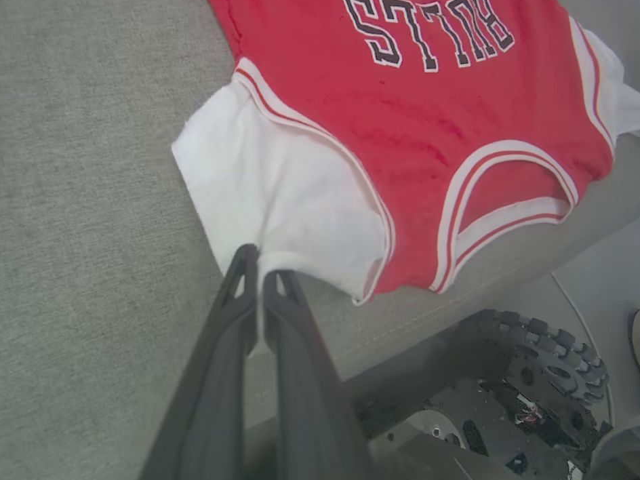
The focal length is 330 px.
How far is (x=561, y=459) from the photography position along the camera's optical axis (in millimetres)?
517

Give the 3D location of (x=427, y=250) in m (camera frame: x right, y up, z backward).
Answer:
(0.069, -0.006, -0.227)

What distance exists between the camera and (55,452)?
0.140 m

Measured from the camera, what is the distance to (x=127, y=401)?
154mm

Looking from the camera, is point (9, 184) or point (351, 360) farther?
point (351, 360)

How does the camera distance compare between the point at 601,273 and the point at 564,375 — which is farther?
the point at 601,273

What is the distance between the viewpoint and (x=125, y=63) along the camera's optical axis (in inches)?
6.66

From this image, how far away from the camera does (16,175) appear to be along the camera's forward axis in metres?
0.140

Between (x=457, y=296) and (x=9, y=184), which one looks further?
(x=457, y=296)

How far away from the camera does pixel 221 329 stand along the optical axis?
69mm

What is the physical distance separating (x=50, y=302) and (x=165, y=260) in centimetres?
5.6

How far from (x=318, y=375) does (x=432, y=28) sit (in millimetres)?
280

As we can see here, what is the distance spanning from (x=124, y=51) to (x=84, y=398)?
7.30 inches

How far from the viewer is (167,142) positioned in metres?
0.170

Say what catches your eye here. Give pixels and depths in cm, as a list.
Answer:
- toothed wheel (540, 348): 50.2 cm

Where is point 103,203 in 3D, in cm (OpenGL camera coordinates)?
(-10.8, 1.8, -15.4)

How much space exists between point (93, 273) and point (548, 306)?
2.913ft

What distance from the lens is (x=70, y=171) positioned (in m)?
0.150
